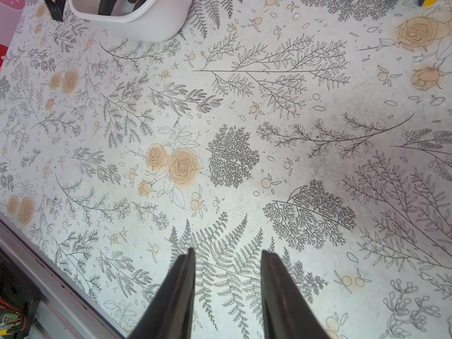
- the white storage box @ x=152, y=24 distance from fingertips: 0.256 meters
